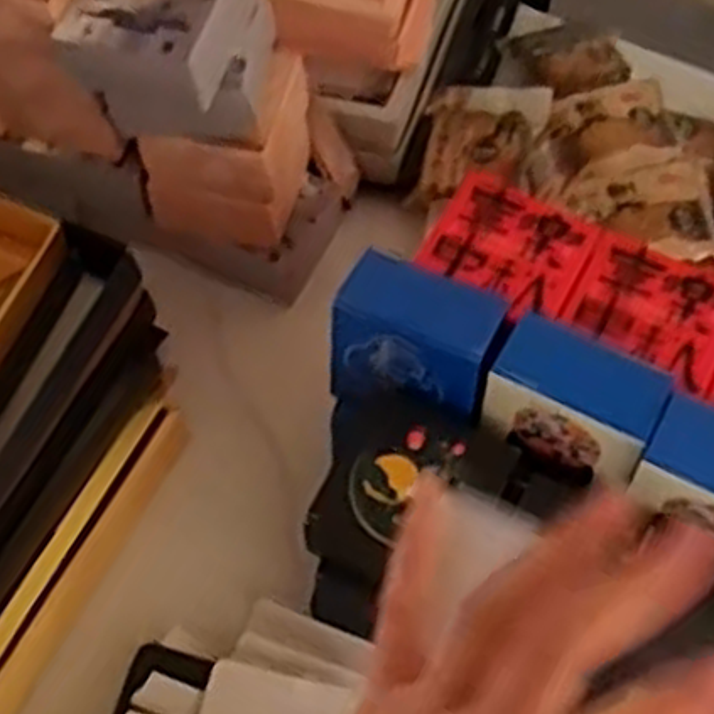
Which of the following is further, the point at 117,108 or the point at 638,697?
the point at 117,108

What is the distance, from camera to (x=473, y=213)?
26.54 inches

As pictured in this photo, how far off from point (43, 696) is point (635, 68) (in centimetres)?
60.9

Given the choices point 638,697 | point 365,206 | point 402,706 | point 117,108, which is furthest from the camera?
point 365,206

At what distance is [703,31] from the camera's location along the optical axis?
4.484 feet

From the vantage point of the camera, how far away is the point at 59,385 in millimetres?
634

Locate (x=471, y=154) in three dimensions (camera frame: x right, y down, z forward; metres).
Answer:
(0.081, -0.142, 0.810)

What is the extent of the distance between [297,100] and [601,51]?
27.8cm

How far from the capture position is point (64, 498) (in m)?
0.692

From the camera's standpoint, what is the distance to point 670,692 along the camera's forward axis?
291mm

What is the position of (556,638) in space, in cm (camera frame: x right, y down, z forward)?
(5.4, 7.6, 32.4)

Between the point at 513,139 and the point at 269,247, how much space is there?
0.196 metres

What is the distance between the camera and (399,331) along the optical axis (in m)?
0.630

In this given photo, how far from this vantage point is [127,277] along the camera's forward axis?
64.5 centimetres

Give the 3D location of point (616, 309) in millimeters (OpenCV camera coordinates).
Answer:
(142, -26, 640)

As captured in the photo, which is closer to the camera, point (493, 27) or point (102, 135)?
point (102, 135)

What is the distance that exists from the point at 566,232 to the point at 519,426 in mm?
122

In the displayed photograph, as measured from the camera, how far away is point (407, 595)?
1.185ft

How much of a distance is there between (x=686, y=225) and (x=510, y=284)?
0.606 feet

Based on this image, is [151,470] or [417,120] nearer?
[151,470]

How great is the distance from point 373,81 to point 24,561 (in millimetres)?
393

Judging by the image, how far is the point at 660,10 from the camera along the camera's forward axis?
1371 millimetres

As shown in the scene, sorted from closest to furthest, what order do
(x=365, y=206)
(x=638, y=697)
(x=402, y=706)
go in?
(x=638, y=697) → (x=402, y=706) → (x=365, y=206)
